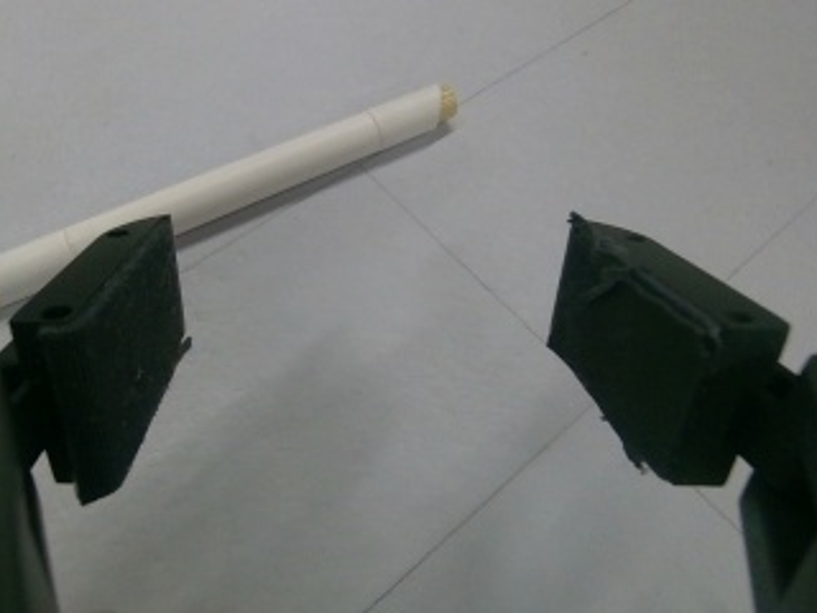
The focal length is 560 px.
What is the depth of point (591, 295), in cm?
9.3
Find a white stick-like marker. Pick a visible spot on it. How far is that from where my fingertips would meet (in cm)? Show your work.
Where the fingertips would meet: at (356, 282), depth ≈ 10.8 cm
White stick-like marker: at (11, 274), depth ≈ 14.1 cm
Forward = object depth - fingertip depth = 14.1 - 10.8 = 3.3 cm
Right of the fingertips ≈ -8.7 cm
Down from the fingertips ≈ -0.4 cm
Distance = sqrt(forward^2 + right^2 + down^2) = sqrt(3.3^2 + (-8.7)^2 + (-0.4)^2) = 9.3 cm
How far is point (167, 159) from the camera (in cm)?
16.9
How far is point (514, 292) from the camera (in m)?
0.148
